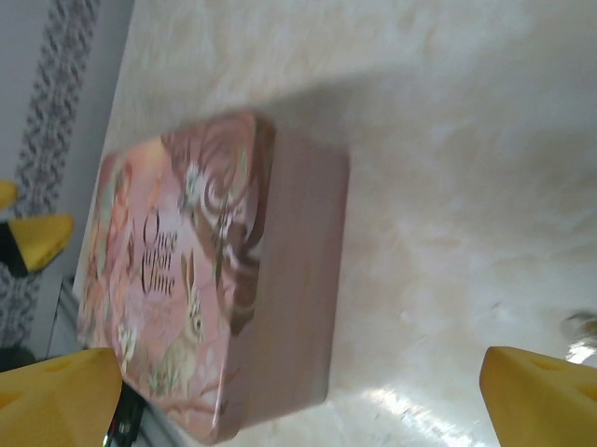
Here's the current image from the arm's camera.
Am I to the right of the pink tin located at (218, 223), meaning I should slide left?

Yes.

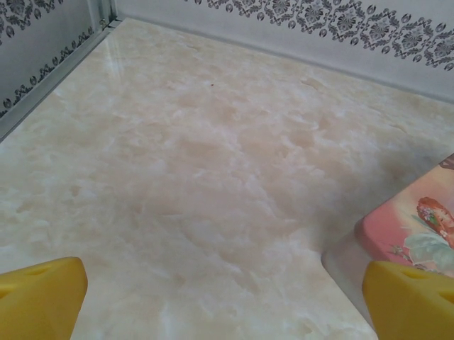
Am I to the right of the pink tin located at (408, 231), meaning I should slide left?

No.

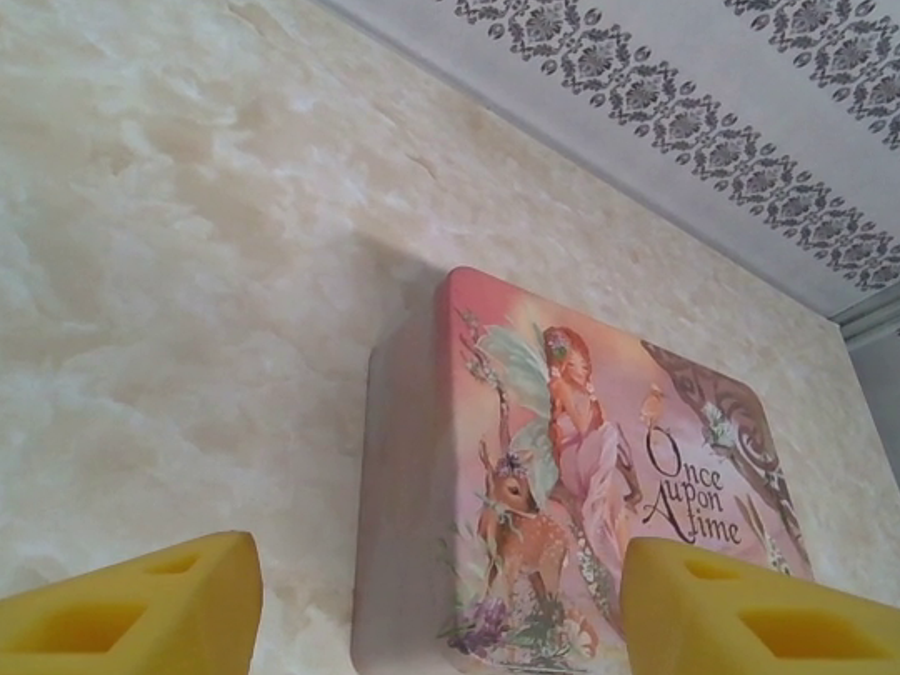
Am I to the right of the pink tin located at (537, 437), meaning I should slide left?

No.

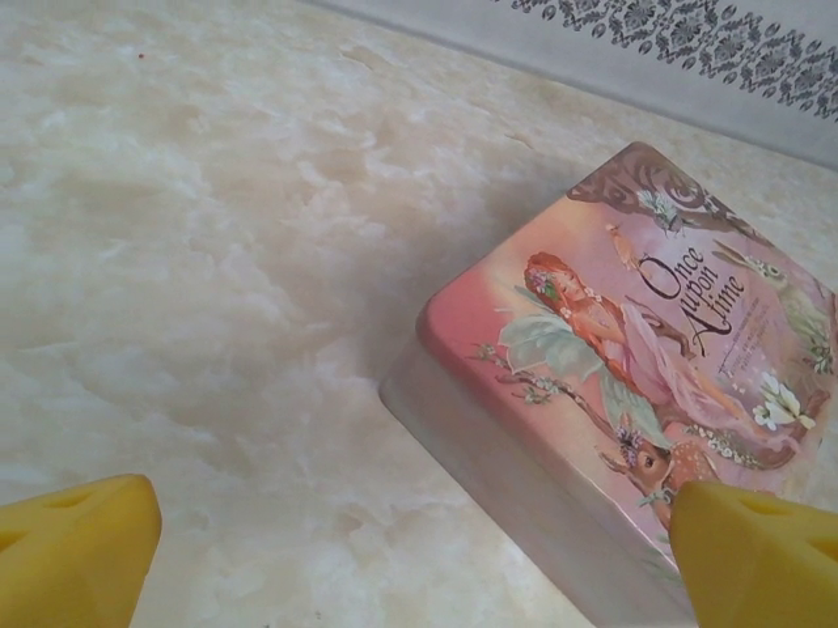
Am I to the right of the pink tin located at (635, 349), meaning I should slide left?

No.

